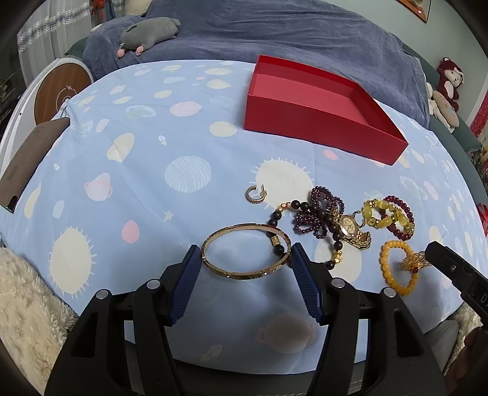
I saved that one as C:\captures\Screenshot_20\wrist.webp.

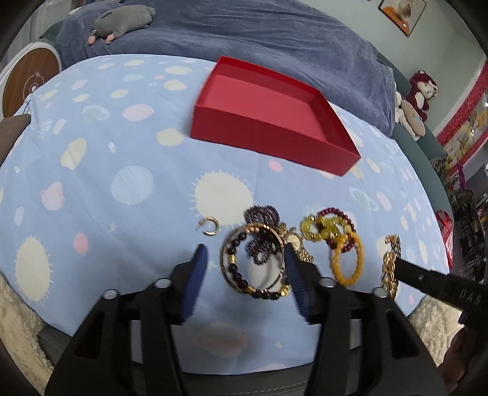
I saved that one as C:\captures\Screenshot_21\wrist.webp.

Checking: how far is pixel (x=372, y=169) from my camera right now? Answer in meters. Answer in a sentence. Pixel (x=372, y=169) lies at roughly 0.338 m from the camera.
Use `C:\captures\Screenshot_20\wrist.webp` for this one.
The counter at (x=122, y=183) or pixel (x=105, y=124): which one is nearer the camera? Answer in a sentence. Looking at the counter at (x=122, y=183) and pixel (x=105, y=124), the camera sits closer to the counter at (x=122, y=183).
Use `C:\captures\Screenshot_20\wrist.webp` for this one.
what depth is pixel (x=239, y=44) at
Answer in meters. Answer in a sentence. The depth of pixel (x=239, y=44) is 0.756 m.
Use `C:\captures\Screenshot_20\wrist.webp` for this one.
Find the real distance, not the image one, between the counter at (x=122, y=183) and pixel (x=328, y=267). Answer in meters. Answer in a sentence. In the real scene, the counter at (x=122, y=183) and pixel (x=328, y=267) are separated by 0.203 m, point to point.
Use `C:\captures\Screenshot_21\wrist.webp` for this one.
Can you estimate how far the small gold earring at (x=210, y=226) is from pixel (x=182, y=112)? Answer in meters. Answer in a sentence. Measured point to point, pixel (x=182, y=112) and the small gold earring at (x=210, y=226) are 0.176 m apart.
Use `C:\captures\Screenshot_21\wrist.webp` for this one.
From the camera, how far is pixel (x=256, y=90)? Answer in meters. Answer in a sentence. Looking through the camera, pixel (x=256, y=90) is about 0.350 m away.
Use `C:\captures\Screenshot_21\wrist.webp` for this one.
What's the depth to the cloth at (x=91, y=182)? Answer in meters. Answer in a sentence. The picture puts the cloth at (x=91, y=182) at a depth of 0.145 m.
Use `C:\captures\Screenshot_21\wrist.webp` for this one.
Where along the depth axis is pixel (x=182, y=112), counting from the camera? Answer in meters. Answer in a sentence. The distance from the camera to pixel (x=182, y=112) is 0.241 m.
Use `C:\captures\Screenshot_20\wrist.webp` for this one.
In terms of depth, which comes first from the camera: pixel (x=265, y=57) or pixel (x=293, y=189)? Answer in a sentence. Of pixel (x=265, y=57) and pixel (x=293, y=189), the shallower in depth is pixel (x=293, y=189).
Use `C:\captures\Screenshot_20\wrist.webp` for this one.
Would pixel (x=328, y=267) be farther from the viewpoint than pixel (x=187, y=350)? Yes
